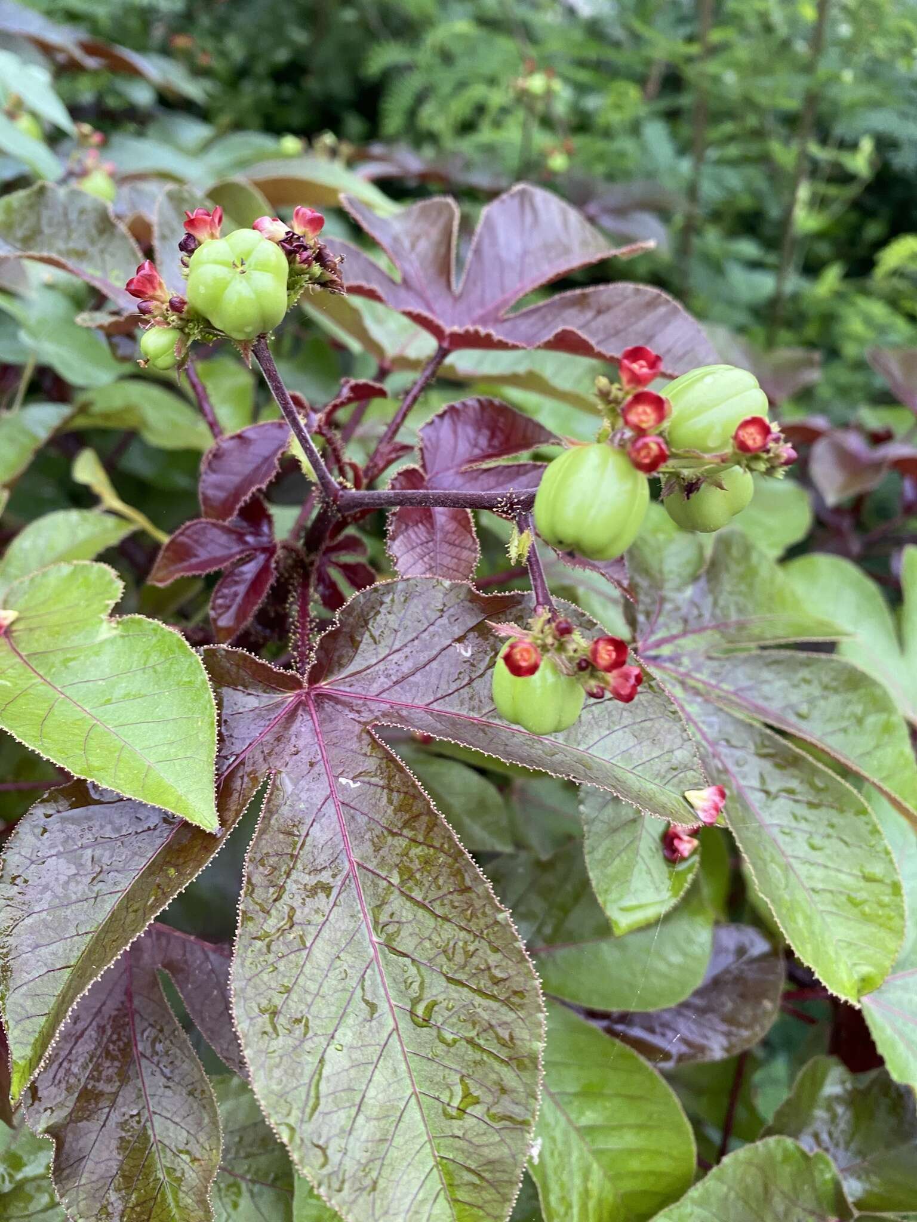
Judging by eye, the green lobed leaf at (771, 765) is 5.8 inches from the camera.
Behind the cluster of red buds at (572, 656), at a greater camera distance, sits the palmate leaf at (508, 275), by 2.6 inches.
The depth of the reddish brown stem at (401, 414) is 6.1 inches.
In this image, the depth of the spot at pixel (594, 734) is roughly 4.9 inches.
